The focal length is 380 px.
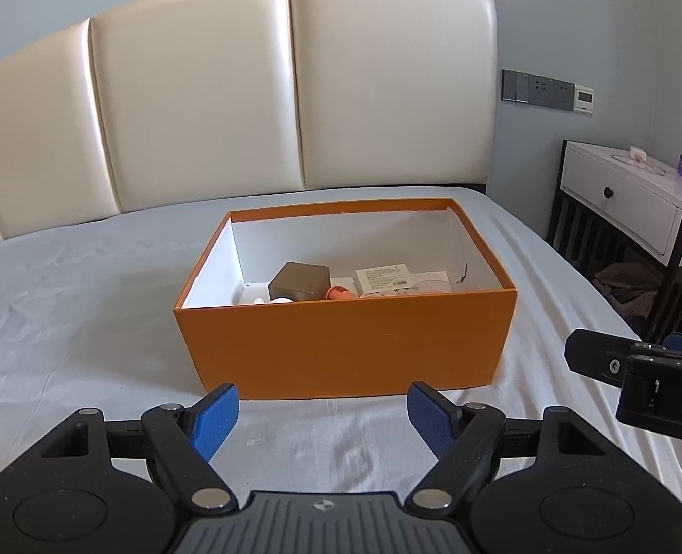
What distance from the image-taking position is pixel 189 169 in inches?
30.94

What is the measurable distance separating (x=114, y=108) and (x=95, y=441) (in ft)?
2.866

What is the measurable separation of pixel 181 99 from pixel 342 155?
38.0 centimetres

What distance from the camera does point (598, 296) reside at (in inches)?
18.40

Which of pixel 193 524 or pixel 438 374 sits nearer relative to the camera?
pixel 193 524

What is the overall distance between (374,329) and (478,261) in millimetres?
154

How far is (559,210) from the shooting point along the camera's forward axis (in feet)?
3.296

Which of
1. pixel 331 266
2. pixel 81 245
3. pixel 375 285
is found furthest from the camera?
pixel 81 245

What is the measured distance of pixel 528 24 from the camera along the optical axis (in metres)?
0.740

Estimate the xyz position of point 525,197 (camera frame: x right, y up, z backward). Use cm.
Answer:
(54.0, 23.6, -99.4)

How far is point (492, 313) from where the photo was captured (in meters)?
0.297

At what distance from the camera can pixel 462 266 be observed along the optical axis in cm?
43.3

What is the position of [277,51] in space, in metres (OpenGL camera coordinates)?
(-0.126, 0.474, -0.678)

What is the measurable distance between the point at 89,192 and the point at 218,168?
34.9 cm

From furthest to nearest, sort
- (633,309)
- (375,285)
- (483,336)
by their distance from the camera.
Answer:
(633,309) > (375,285) > (483,336)

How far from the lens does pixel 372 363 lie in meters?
0.323

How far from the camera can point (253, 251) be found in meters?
0.499

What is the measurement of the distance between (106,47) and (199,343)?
2.481ft

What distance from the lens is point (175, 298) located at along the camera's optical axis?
50.7cm

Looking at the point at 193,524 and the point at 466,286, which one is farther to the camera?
the point at 466,286

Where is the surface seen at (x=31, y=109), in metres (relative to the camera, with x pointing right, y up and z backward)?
(-0.757, 0.435, -0.624)

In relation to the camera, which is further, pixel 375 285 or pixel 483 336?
pixel 375 285

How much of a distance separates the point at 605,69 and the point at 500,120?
44.6cm
